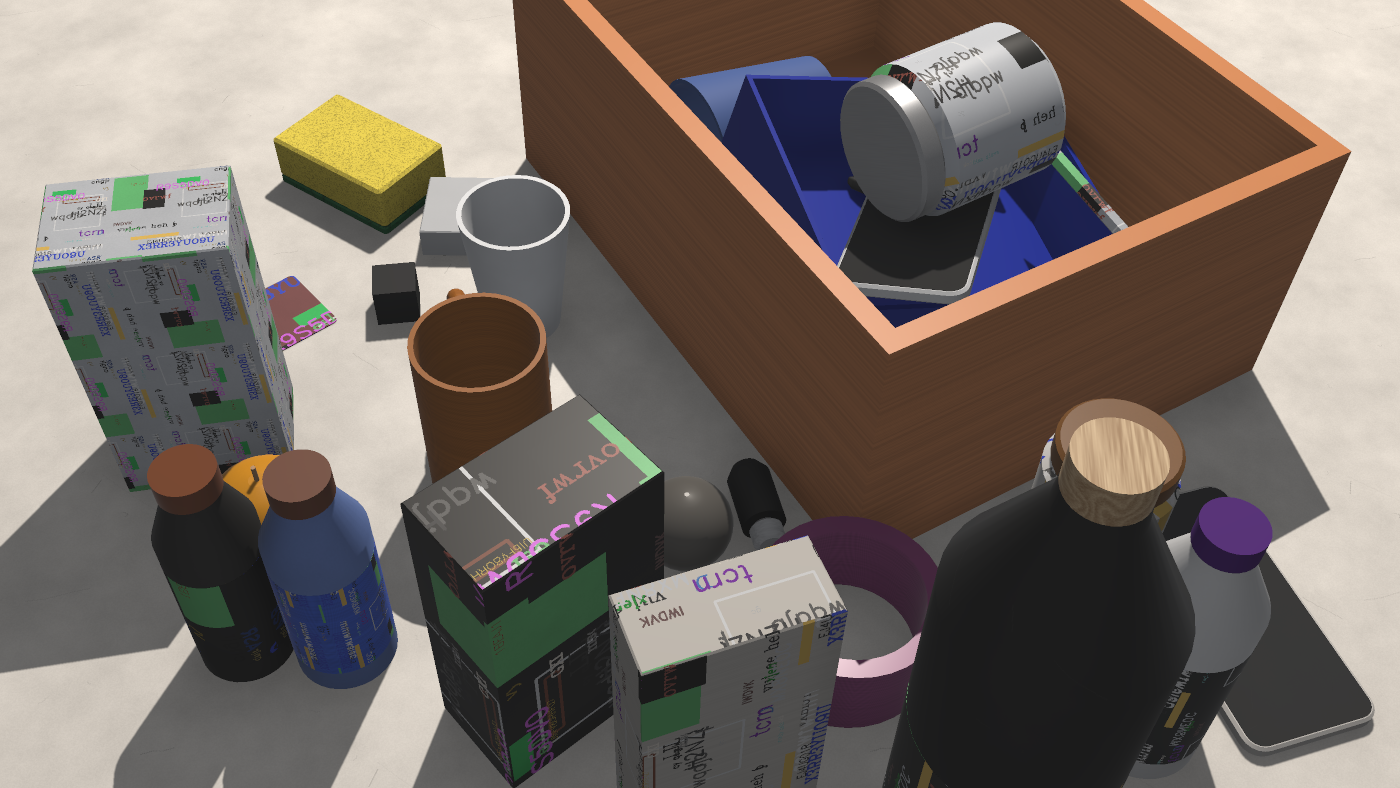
Q: 1 m: is the jar at (x=953, y=122) farther than that from the camera? (Y/N)
A: N
Q: I want to know how far the bottle at (x=325, y=573) is from the camera.
A: 0.654 m
Q: What's the distance from my viewpoint to the block at (x=396, y=293)?
A: 0.879 m
Q: I need to know: is the surface at (x=917, y=45) nearer the camera than the box at (x=165, y=316) is? (Y/N)
A: N
Q: What's the range from the camera to the surface at (x=257, y=17)?
A: 1.113 m
Q: I'd like the distance from the camera to the surface at (x=320, y=231).
A: 0.952 m
Q: Work out how much farther the surface at (x=587, y=191) lies from the camera than the surface at (x=1013, y=767) does.
A: 0.426 m
